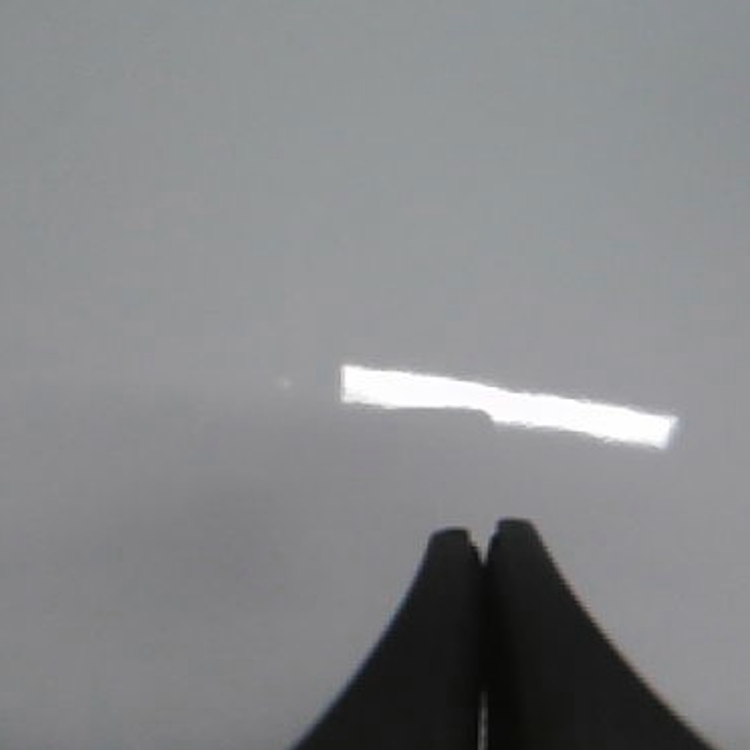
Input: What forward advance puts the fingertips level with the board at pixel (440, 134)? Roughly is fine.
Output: 16 cm.
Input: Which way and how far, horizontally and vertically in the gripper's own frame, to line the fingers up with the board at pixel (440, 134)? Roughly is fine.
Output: Left 1 cm; up 3 cm.
